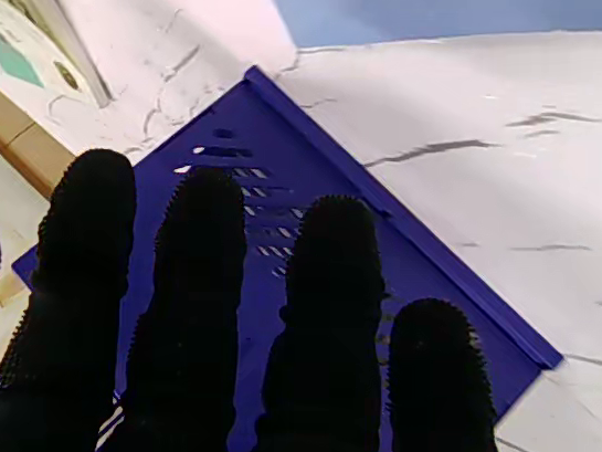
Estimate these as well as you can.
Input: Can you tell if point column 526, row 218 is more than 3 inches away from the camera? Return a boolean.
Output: true
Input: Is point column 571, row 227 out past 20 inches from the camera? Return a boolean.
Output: false
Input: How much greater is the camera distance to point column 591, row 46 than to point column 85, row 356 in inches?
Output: approx. 2.1 inches
